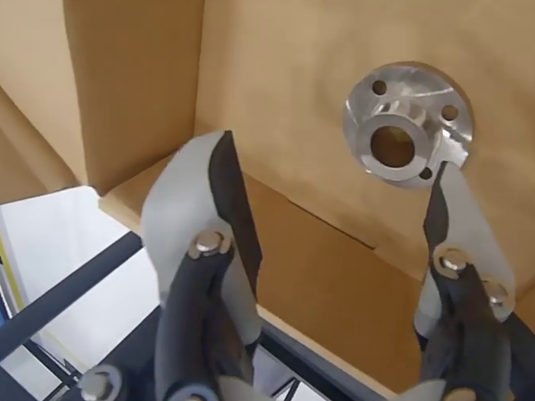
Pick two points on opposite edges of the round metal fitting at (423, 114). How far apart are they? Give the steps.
Real span ~ 5.2 cm
Opposite edges: (355, 157), (460, 91)
Apparent span = sqrt((460 - 355)**2 + (157 - 91)**2) = 124 px
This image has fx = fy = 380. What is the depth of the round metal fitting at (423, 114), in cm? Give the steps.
Depth = focal length * real span / apparent span = 380 * 5.2 / 124 = 15.9 cm
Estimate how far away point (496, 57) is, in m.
0.132
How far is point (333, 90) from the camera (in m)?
0.167
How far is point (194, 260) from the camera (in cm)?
8.7
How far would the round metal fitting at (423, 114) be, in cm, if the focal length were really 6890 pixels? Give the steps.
Depth = focal length * real span / apparent span = 6890 * 5.2 / 124 = 288.9 cm
